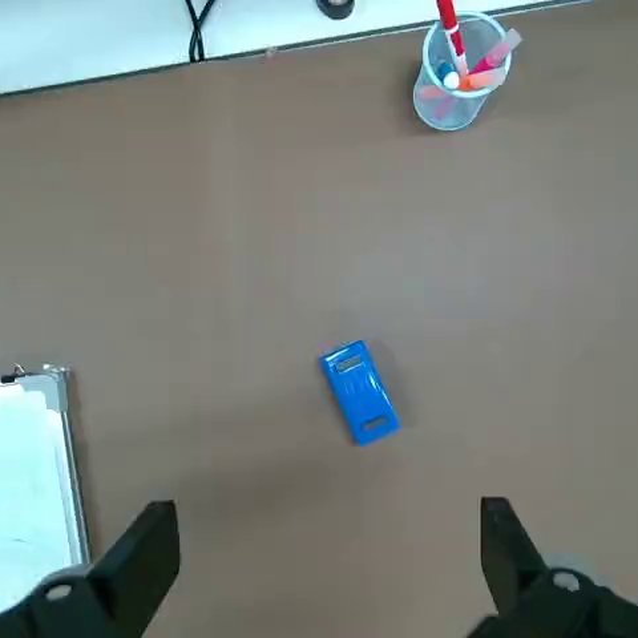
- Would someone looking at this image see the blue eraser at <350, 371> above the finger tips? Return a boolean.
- True
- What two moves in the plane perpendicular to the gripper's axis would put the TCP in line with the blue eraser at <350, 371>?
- 0.006 metres to the left and 0.047 metres down
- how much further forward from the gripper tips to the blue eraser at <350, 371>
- 0.405 metres
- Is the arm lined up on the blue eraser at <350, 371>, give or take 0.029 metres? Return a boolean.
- False
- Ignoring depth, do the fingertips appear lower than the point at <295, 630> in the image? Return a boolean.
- False
